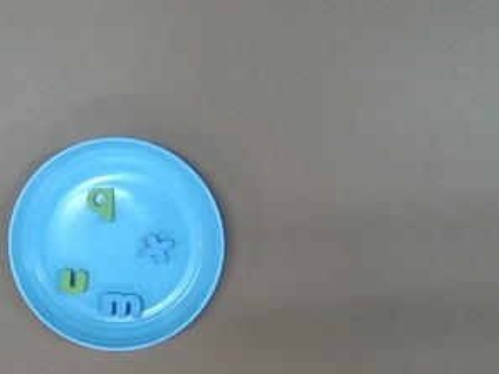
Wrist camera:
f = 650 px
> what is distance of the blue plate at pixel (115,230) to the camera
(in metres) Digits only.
0.621
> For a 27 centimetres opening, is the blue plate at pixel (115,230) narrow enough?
Yes.
